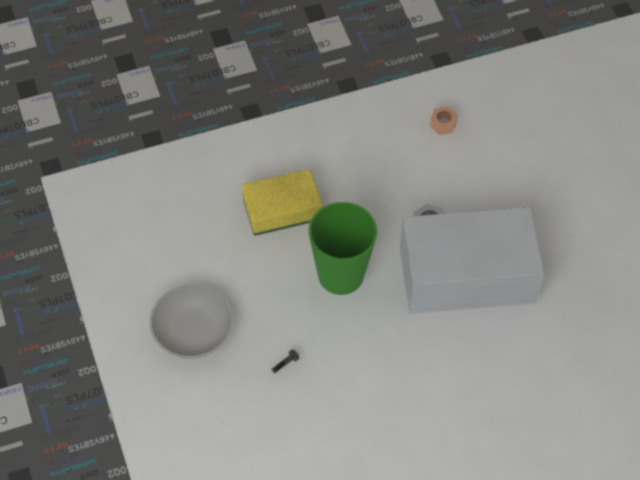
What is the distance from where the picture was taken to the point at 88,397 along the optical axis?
2.59 meters

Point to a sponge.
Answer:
[281, 201]

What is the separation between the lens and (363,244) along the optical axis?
5.792ft

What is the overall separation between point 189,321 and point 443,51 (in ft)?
4.60

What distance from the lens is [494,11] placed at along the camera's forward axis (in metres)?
3.06

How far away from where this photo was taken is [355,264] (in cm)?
170.5

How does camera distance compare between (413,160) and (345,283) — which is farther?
(413,160)

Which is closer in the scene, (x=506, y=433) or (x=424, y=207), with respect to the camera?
(x=506, y=433)

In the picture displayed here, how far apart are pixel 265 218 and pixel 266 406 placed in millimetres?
240

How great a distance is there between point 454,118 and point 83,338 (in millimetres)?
1023

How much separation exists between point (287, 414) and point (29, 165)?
1.31 metres

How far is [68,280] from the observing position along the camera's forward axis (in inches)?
106.92

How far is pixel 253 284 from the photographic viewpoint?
5.870ft

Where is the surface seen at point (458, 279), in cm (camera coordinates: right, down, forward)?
(16.3, 4.6, 171.2)

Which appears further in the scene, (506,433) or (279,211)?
(279,211)

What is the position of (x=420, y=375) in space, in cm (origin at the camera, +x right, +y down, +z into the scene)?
(11.9, 16.1, 172.7)

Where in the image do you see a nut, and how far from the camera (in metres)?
[445,114], 1.915 metres

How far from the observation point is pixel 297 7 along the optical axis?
3.06 m

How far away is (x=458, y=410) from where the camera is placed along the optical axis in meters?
1.70
